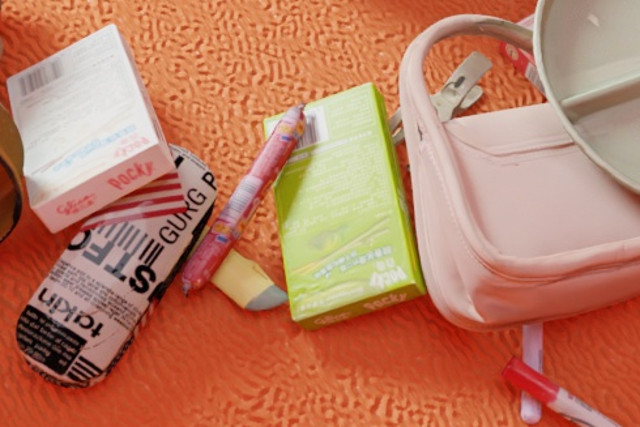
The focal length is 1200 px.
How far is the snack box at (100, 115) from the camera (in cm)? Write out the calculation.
Edges: (27, 197), (161, 126)
True size ≈ 9.9 cm
Size in pixels = √((161 − 27)² + (197 − 126)²) = 152 px
Depth = focal length × true size ÷ size in pixels = 1200 × 9.9 ÷ 152 = 78.2 cm
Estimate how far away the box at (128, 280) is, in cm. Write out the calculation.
Edges: (196, 155), (42, 376)
True size ≈ 17.1 cm
Size in pixels = √((196 − 42)² + (376 − 155)²) = 269 px
Depth = focal length × true size ÷ size in pixels = 1200 × 17.1 ÷ 269 = 76.3 cm
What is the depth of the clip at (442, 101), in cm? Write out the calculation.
Edges: (390, 139), (492, 64)
True size ≈ 9.2 cm
Size in pixels = √((492 − 390)² + (139 − 64)²) = 127 px
Depth = focal length × true size ÷ size in pixels = 1200 × 9.2 ÷ 127 = 86.9 cm
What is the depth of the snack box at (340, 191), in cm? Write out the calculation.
Edges: (315, 100), (360, 314)
True size ≈ 14.7 cm
Size in pixels = √((360 − 315)² + (314 − 100)²) = 219 px
Depth = focal length × true size ÷ size in pixels = 1200 × 14.7 ÷ 219 = 80.5 cm
